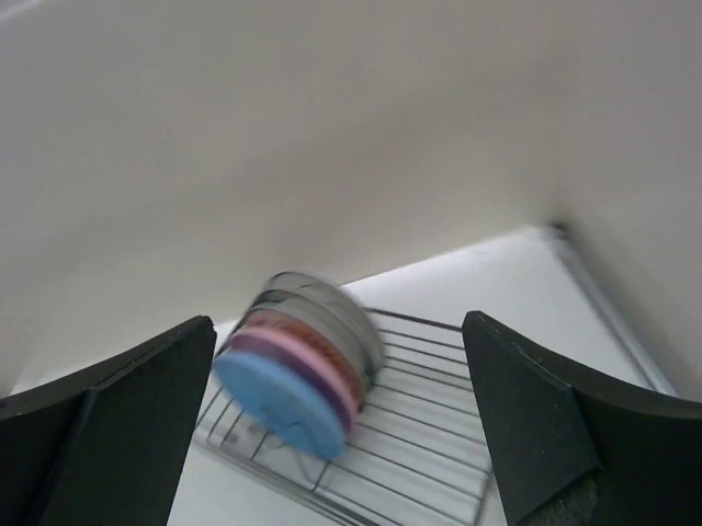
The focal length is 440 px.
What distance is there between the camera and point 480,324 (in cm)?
12.9

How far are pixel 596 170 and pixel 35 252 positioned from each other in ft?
2.822

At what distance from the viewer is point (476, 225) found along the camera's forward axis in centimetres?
71.6

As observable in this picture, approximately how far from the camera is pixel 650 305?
560 mm

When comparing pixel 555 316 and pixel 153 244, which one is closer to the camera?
pixel 555 316

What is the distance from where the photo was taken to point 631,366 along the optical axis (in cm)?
53.5

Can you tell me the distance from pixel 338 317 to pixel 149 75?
36.1cm

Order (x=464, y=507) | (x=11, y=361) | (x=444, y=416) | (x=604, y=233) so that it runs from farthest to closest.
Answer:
(x=11, y=361) > (x=604, y=233) > (x=444, y=416) > (x=464, y=507)

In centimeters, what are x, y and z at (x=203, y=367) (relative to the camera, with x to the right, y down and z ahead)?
(-4.8, 3.3, 13.9)

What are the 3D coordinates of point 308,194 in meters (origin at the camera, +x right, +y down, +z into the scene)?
(-0.066, -0.107, 0.646)

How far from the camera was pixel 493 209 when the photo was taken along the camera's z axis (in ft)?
2.283

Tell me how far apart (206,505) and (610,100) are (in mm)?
738

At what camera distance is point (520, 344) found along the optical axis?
108 mm

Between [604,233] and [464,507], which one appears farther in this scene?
[604,233]

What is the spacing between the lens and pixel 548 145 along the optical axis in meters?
0.620

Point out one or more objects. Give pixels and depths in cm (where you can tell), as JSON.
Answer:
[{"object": "rack wires", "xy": [422, 449]}, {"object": "blue plate", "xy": [280, 400], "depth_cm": 47.6}]

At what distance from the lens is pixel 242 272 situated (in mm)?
747

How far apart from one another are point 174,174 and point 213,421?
37.7cm
